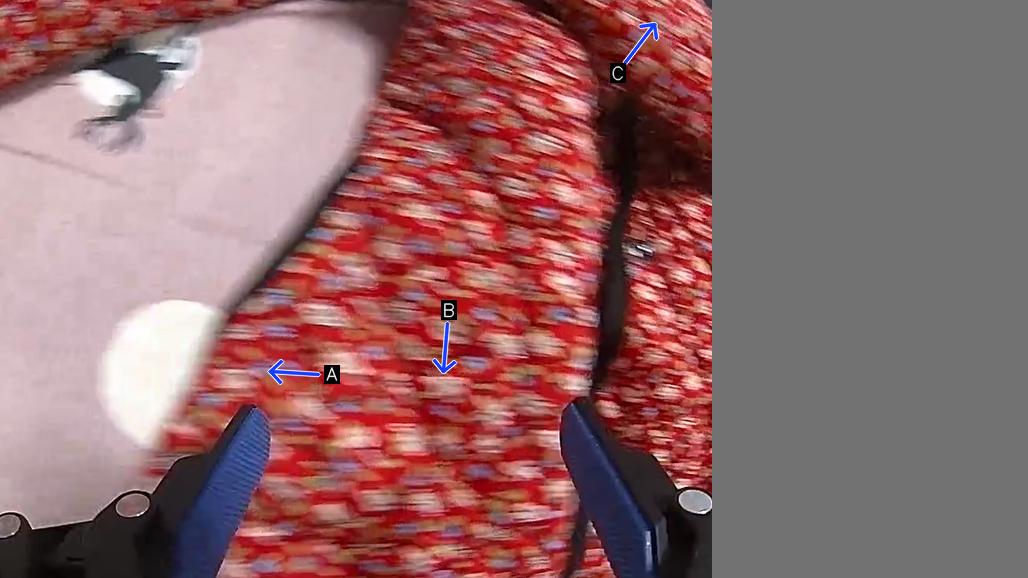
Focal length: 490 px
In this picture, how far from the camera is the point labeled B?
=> 203 mm.
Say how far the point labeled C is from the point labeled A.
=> 292 mm.
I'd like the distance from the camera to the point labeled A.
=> 201 mm.
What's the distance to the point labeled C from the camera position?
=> 224 mm.
